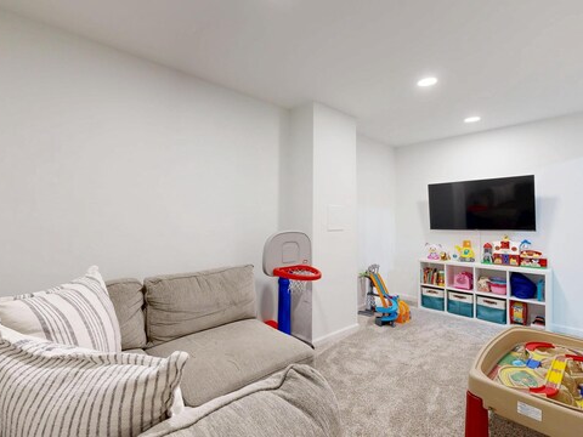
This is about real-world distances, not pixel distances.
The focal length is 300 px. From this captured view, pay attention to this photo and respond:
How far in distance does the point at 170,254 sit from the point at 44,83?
4.61ft

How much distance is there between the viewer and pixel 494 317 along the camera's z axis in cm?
384

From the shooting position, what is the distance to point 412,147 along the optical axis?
492 centimetres

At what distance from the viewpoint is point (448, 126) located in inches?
157

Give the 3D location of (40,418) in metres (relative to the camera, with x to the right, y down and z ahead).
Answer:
(-0.45, 0.36, 0.50)

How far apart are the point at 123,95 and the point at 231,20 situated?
3.20 feet

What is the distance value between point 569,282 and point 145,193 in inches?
180

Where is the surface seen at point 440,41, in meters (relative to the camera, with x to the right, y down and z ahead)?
(1.00, -1.20, 2.08)

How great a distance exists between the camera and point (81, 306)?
1269 millimetres

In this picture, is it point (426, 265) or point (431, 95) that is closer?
point (431, 95)

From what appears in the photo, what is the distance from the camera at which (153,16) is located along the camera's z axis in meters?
1.75

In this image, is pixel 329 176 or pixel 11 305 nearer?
pixel 11 305

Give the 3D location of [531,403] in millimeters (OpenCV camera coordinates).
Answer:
(1095, 853, 1443)

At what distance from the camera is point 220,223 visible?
8.85 ft

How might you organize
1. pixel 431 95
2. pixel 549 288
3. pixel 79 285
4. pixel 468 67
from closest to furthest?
pixel 79 285
pixel 468 67
pixel 431 95
pixel 549 288

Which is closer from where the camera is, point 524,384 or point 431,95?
point 524,384

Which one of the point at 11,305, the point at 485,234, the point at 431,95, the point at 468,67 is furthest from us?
the point at 485,234

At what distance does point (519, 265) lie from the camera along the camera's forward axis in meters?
3.79

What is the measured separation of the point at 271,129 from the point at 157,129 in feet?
4.02

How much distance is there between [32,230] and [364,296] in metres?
3.96

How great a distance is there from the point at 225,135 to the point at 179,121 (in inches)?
17.7

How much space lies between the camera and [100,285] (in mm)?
1477

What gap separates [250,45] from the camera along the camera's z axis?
208 cm
